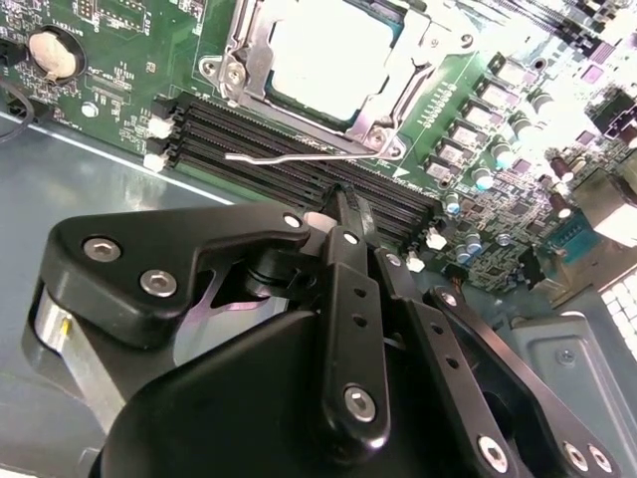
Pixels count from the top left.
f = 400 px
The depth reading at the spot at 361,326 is 3.4 in.
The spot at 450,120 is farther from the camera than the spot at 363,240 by 2.1 in.
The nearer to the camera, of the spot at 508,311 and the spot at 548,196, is the spot at 548,196.
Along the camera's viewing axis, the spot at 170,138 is 7.5 in out.
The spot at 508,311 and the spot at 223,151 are 7.8 in apart.
